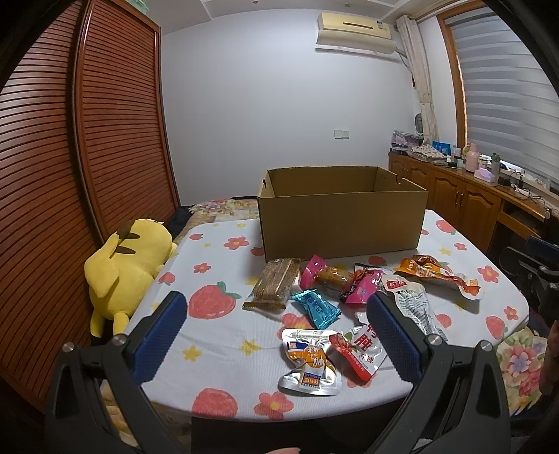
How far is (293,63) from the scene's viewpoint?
66.45 inches

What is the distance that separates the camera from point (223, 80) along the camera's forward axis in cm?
173.6

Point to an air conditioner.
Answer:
(355, 29)

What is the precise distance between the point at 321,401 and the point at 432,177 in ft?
6.350

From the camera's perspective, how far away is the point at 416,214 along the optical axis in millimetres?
333

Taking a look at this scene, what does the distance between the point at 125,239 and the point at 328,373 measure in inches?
28.45

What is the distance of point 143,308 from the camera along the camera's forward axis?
279 millimetres

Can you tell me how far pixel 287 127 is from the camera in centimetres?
200.9

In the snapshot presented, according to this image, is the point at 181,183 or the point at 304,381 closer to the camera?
the point at 304,381

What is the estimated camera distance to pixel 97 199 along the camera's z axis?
0.571 metres

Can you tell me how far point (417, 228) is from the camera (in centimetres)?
34.7

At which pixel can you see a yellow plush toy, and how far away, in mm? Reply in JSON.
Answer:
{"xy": [129, 269], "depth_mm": 548}

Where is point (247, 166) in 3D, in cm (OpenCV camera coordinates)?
(-31.6, -68.8, 216.8)

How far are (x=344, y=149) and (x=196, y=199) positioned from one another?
1.733m

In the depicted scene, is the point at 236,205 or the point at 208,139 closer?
the point at 236,205

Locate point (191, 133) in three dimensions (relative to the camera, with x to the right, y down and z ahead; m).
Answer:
(-0.899, -1.037, 1.965)

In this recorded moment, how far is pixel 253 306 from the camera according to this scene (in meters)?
0.280

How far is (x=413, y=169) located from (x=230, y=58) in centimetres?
214.5

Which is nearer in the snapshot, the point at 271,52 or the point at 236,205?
the point at 236,205

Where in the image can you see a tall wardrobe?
(104,115)

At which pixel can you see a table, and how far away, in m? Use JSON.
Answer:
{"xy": [223, 335], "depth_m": 0.243}
